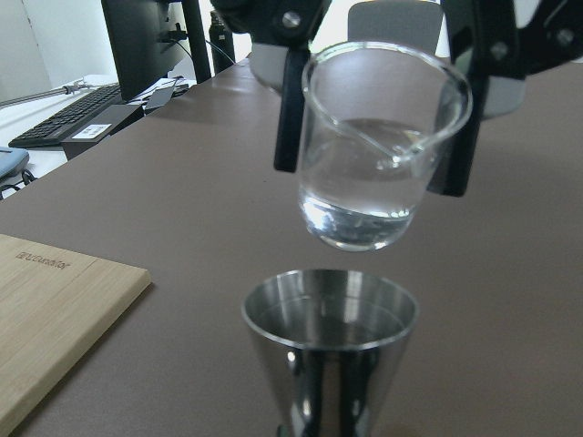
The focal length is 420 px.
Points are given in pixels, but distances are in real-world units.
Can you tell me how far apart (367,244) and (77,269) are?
0.385 m

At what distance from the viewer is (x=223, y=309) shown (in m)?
0.402

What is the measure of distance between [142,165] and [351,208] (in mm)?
608

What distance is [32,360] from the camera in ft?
1.119

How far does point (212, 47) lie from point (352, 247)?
117.9cm

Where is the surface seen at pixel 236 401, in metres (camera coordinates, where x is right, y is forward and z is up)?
(-0.042, 0.322, -0.138)

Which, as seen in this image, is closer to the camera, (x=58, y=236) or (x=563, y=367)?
(x=563, y=367)

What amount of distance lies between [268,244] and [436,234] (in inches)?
7.65

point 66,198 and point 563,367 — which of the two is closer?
point 563,367

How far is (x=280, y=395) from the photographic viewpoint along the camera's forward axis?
0.781 feet

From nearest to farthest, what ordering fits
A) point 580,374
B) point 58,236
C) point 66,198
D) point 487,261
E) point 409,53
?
point 409,53 → point 580,374 → point 487,261 → point 58,236 → point 66,198

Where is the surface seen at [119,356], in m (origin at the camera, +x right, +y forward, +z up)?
(-0.147, 0.362, -0.116)

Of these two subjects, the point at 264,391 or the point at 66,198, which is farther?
the point at 66,198

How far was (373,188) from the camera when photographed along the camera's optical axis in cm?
12.1

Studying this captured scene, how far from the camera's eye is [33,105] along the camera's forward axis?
128.7 cm

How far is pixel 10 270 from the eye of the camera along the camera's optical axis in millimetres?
436

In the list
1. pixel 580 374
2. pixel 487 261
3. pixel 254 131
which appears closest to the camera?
pixel 580 374

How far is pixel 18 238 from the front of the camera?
0.515 meters

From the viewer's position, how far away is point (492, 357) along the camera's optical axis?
345mm

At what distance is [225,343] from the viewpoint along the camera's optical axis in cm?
36.9

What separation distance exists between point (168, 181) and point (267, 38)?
1.740ft

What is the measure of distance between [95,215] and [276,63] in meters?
0.499

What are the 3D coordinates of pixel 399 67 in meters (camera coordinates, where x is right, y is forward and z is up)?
(0.032, 0.125, 0.045)
